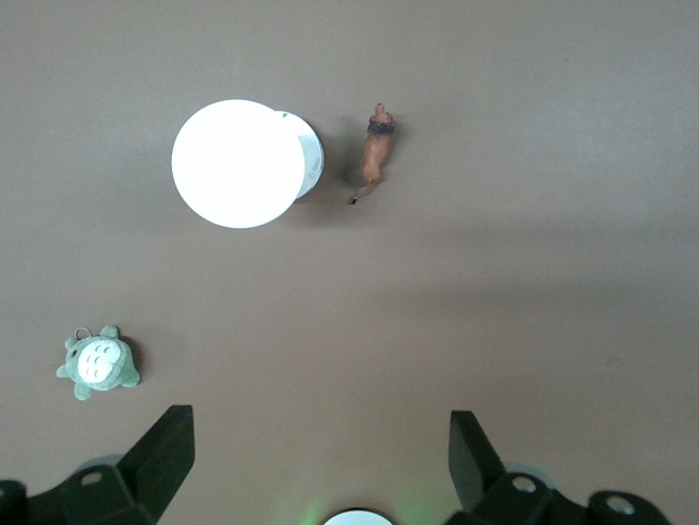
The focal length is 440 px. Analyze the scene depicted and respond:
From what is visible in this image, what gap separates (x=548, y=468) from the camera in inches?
27.27

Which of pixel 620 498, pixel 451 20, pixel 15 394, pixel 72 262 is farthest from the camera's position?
pixel 15 394

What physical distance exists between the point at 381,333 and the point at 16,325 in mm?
557

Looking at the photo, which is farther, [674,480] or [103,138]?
[674,480]

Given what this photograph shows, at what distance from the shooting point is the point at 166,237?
0.630m

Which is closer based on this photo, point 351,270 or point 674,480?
point 351,270

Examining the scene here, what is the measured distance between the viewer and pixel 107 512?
0.287ft

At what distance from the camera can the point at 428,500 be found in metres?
0.708

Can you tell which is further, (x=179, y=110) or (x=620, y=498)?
(x=179, y=110)

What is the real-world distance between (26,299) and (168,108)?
14.24 inches

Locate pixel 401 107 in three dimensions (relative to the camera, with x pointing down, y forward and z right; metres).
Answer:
(-0.210, 0.592, 0.071)

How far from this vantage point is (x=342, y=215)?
621mm

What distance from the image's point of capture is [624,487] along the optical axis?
2.288 ft

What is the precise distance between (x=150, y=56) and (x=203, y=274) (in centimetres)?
30.4

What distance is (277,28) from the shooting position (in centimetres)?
57.4

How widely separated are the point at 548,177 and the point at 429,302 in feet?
0.795

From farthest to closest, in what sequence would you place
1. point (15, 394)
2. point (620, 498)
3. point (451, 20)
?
point (15, 394), point (451, 20), point (620, 498)

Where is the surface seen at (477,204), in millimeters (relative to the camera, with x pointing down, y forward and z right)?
(-82, 615, 180)

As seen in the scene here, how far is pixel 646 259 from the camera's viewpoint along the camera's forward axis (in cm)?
62.6

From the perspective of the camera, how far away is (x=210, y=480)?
2.324ft

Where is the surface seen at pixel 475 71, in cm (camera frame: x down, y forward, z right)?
(-25.4, 58.1, 16.8)

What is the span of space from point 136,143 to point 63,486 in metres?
0.595

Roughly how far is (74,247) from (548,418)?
0.766 meters
